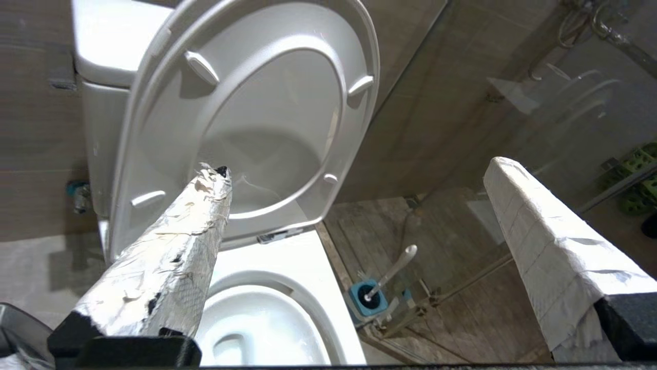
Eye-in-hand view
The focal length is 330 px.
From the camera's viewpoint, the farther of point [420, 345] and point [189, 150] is point [420, 345].
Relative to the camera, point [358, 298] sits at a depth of 1.025 metres.
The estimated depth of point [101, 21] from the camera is 0.412 metres.
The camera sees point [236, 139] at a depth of 0.446 metres.
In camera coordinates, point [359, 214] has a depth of 1.439 metres.
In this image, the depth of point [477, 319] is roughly 1.358 metres.
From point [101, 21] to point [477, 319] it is 1.501 metres.
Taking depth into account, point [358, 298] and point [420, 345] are 0.322 metres apart.
